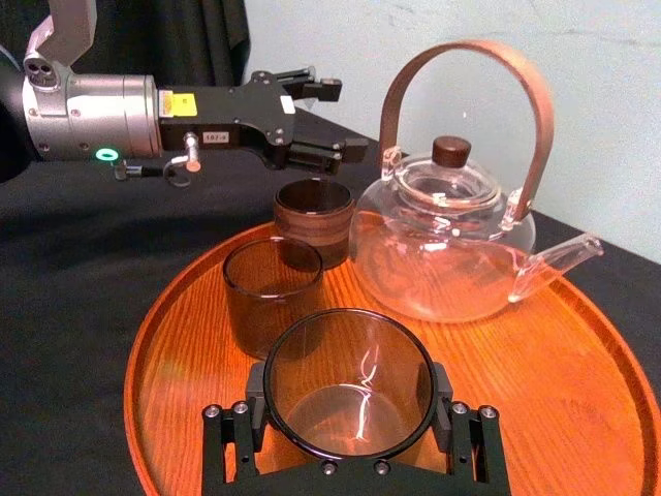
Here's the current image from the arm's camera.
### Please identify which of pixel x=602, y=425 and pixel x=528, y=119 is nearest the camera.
Pixel x=602, y=425 is closer.

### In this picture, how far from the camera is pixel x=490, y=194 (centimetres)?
I'd say 28.4 centimetres.

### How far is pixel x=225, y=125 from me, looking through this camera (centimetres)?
The camera is 28.8 centimetres from pixel x=225, y=125.

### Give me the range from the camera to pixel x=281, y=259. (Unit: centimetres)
Approximately 30.6 centimetres.

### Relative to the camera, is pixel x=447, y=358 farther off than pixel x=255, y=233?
no

